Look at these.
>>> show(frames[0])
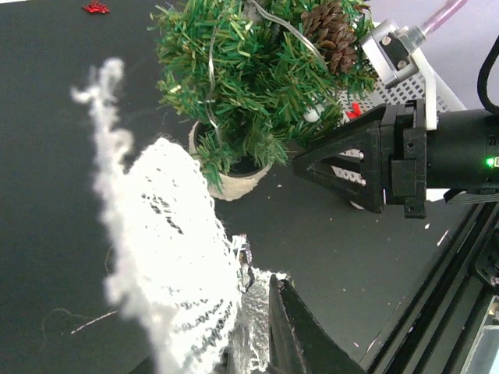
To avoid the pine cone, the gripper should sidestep left.
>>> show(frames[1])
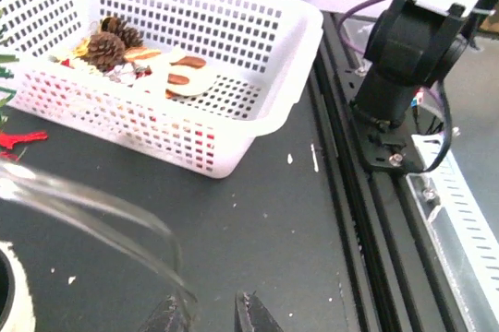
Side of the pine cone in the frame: left.
